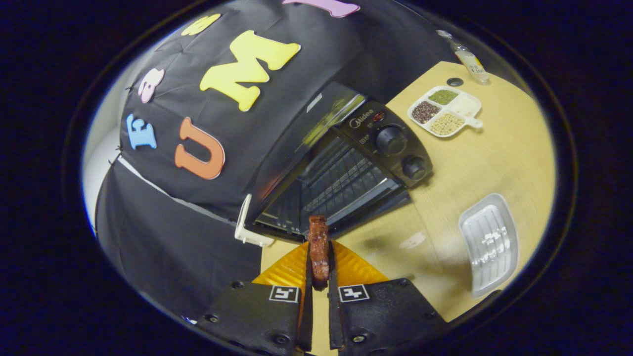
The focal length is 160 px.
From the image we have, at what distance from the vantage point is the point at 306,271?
87mm

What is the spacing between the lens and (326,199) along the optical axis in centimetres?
37.4

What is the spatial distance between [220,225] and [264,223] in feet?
2.114

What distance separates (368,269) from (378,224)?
21.3cm

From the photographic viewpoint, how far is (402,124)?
149 mm

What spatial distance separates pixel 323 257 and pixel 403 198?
199mm

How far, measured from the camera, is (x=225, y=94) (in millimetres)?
439

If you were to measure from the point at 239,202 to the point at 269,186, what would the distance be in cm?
63.8

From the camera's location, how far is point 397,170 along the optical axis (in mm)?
207

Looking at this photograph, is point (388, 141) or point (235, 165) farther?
point (235, 165)

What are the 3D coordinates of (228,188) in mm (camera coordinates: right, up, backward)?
(-459, -43, -692)

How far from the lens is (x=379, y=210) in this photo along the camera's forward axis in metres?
0.267

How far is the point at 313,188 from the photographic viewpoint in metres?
0.452

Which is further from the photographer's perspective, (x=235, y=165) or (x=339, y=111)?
(x=235, y=165)

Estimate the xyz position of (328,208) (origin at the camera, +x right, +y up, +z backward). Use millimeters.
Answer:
(16, -72, -355)

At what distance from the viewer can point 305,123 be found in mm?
255

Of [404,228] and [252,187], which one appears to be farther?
[252,187]
